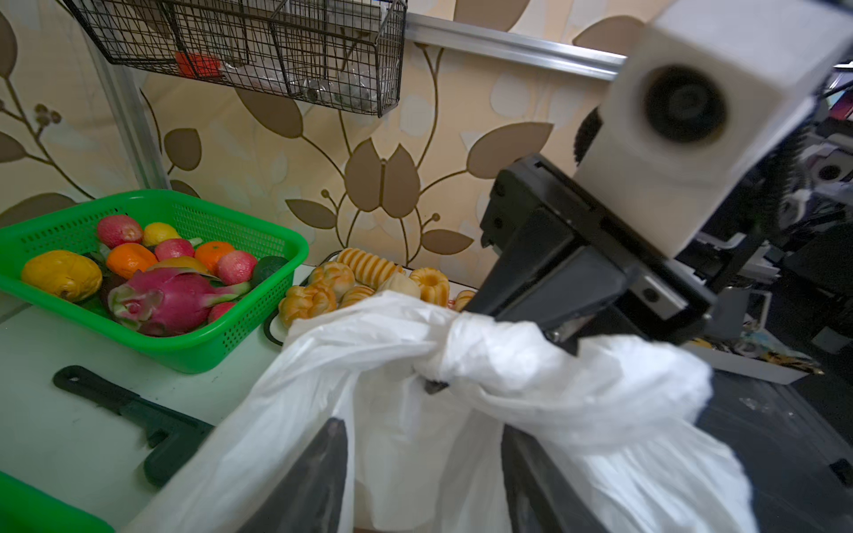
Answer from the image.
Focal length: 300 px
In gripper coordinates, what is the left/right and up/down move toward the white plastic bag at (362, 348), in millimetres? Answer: 18 mm left, then 28 mm up
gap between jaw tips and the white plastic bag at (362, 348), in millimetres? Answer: 34 mm
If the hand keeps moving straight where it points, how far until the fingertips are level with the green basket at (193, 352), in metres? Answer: 0.223 m
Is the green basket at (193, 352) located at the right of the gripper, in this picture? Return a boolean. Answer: false
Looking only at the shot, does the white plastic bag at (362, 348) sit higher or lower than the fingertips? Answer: higher
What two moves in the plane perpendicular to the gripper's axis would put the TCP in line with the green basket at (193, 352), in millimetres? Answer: 281 mm left, then 164 mm down
